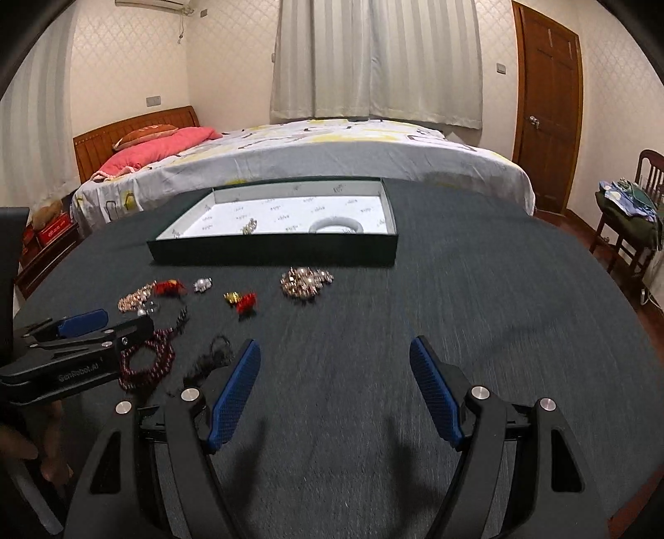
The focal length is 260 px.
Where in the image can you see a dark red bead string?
(147,365)

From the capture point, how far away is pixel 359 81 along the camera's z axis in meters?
1.448

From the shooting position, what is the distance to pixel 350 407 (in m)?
0.147

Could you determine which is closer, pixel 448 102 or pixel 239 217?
pixel 239 217

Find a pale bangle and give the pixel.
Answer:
(336, 226)

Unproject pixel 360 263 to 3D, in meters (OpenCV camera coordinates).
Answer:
(0.026, -0.015, 0.271)

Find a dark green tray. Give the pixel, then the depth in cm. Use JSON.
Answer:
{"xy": [274, 251], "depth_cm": 26.9}

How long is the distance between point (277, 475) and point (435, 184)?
65.0 centimetres

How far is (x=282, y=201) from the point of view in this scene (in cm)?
42.9

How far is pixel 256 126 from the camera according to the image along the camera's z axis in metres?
1.837

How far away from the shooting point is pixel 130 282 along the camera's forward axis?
26.3 centimetres

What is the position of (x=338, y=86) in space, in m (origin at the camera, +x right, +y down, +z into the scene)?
(0.021, -1.426, 1.502)

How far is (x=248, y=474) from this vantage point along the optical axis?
0.356ft

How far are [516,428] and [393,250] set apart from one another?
218mm

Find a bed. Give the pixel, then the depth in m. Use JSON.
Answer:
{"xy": [311, 154], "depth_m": 0.600}

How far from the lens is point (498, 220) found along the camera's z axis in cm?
35.3

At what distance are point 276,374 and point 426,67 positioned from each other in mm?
2074

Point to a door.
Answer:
(548, 108)

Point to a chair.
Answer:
[631,224]

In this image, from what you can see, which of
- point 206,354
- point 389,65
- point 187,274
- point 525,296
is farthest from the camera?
point 389,65

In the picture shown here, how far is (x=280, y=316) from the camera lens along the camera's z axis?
21.4cm

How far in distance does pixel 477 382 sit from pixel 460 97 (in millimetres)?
2067

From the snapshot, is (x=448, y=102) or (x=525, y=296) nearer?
(x=525, y=296)
